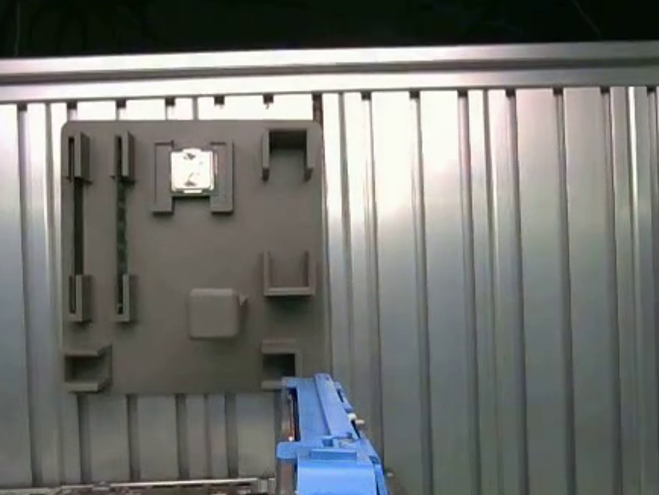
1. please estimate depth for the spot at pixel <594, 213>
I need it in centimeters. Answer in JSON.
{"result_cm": 51.0}
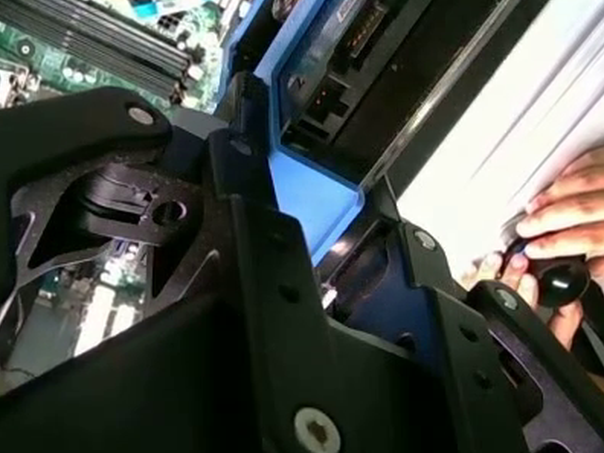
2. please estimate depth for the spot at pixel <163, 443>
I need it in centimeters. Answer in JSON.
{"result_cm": 6.5}
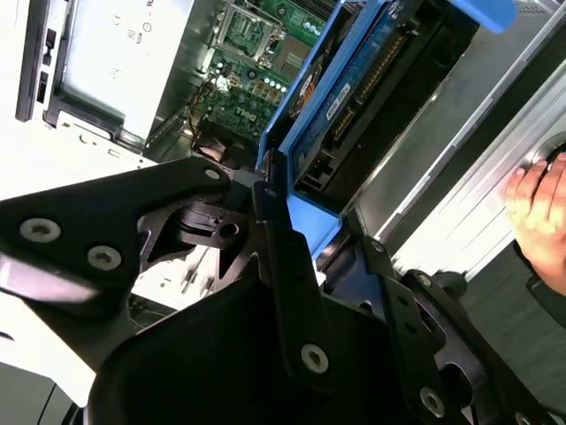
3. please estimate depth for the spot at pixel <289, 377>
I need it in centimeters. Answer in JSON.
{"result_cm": 6.2}
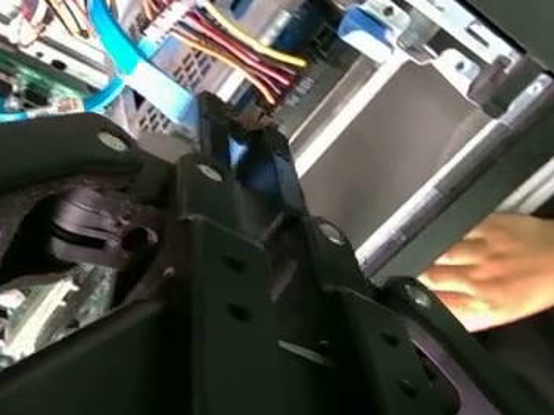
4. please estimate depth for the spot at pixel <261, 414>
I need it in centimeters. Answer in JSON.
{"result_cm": 7.1}
